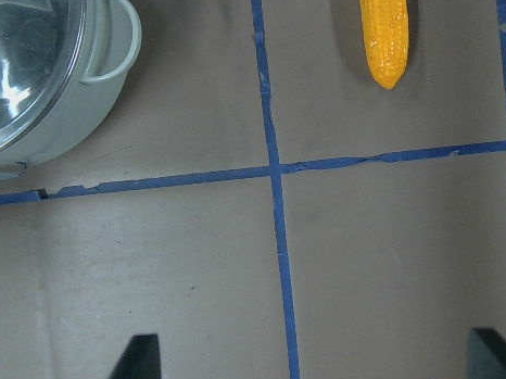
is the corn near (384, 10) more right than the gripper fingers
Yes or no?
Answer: Yes
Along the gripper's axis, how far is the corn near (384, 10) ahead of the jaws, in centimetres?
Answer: 31.2
